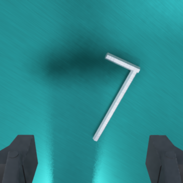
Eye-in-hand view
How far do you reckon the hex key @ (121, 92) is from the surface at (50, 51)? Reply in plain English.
A straight line from the hex key @ (121, 92) to the surface at (50, 51) would be 2.8 inches long.
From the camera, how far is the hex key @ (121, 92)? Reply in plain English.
The distance from the camera to the hex key @ (121, 92) is 7.6 inches.
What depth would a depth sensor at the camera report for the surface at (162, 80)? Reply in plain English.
In camera coordinates, the surface at (162, 80) has a depth of 7.7 inches.
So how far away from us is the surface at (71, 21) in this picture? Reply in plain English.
From the lens, the surface at (71, 21) is about 6.8 inches away.
